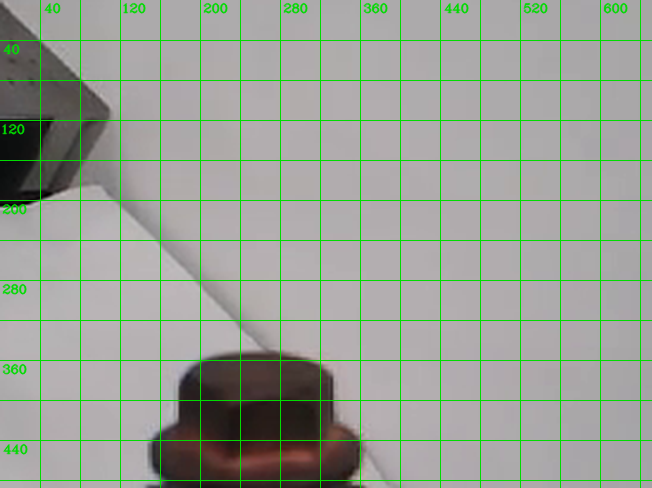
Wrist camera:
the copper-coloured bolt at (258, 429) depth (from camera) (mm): 110
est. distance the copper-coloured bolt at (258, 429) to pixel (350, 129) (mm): 642
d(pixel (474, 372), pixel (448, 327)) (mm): 32
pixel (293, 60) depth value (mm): 758
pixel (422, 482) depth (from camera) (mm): 765
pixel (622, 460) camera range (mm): 701
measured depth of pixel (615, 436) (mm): 701
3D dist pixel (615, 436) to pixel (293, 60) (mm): 303
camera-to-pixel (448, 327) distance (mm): 737
